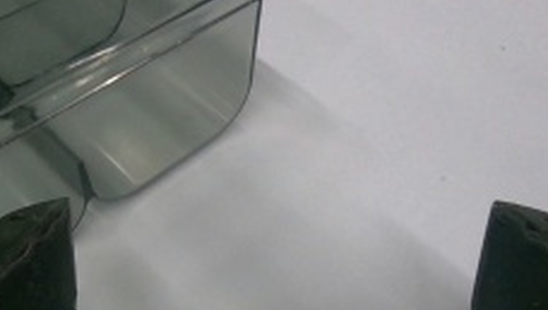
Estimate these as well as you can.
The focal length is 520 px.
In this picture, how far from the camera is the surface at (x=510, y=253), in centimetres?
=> I'd say 8.8 cm.
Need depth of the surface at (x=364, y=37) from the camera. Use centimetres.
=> Close to 20.9 cm.
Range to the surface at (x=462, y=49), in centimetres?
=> Its depth is about 21.1 cm.
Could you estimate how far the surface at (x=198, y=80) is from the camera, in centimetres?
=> 14.1 cm, roughly.
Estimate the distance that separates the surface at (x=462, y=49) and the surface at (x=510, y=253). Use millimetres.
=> Around 139 mm, point to point.
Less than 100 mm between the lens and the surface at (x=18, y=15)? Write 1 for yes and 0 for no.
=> 0
